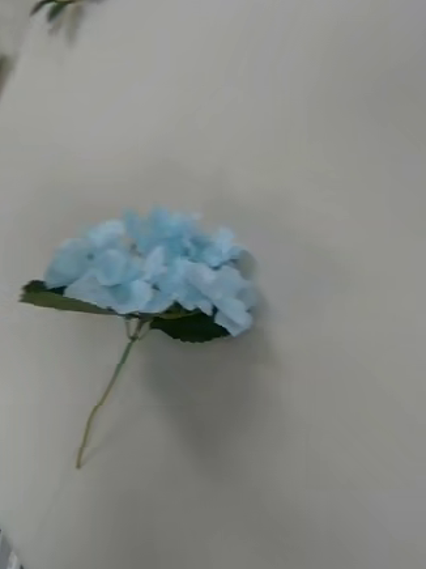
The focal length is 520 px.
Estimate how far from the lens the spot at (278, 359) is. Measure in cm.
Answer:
Around 41.4 cm
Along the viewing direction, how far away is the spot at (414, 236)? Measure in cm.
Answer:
Around 37.3 cm
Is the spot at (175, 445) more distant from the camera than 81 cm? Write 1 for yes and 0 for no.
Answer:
0
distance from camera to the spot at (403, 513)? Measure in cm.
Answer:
Around 33.4 cm
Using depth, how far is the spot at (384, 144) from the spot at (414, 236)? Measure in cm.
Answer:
Around 7.8 cm
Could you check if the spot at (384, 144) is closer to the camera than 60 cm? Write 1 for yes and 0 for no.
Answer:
1
